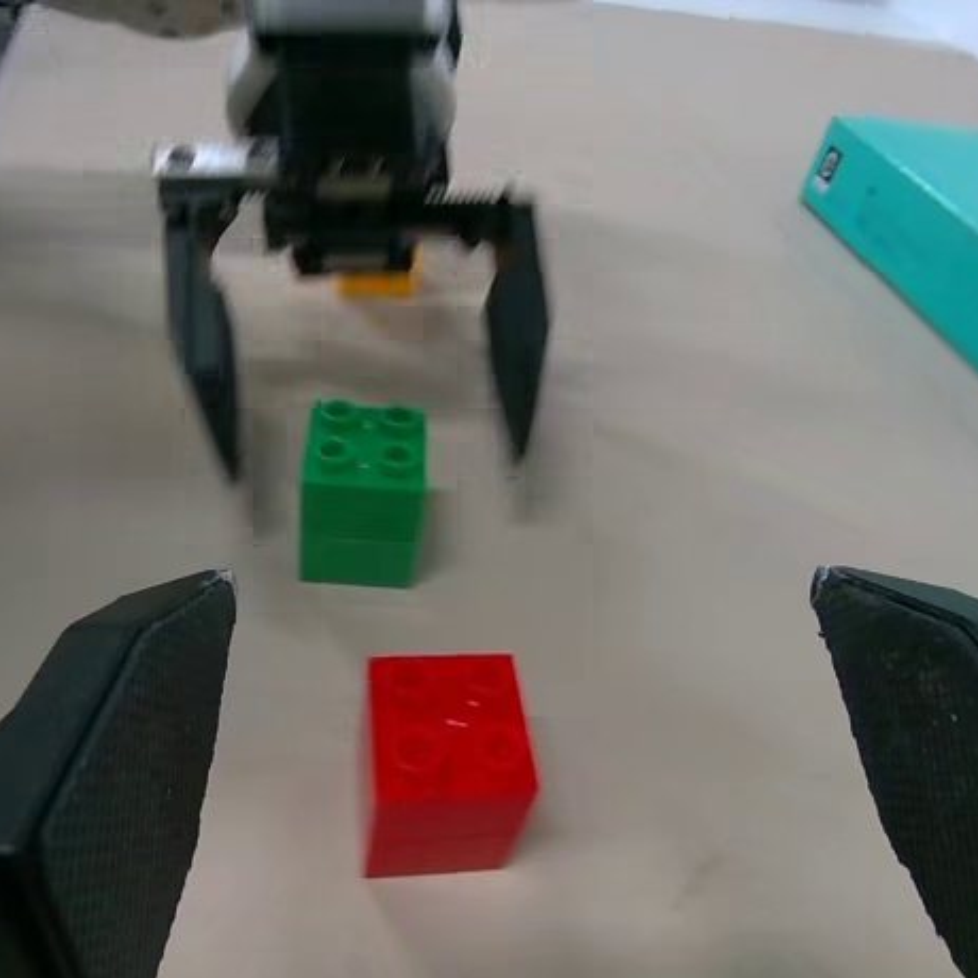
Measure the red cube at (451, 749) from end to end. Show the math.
True size ~ 4.3 cm
Opposite edges: (451, 655), (451, 870)
Apparent size = 870 - 655 = 215 px
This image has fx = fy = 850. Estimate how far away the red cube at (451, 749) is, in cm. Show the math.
Depth = focal length * true size / apparent size = 850 * 4.3 / 215 = 17.0 cm
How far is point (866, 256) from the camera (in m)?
0.402
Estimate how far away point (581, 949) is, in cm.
16.6
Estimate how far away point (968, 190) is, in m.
0.369
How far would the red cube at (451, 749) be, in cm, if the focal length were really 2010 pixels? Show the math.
Depth = focal length * true size / apparent size = 2010 * 4.3 / 215 = 40.2 cm
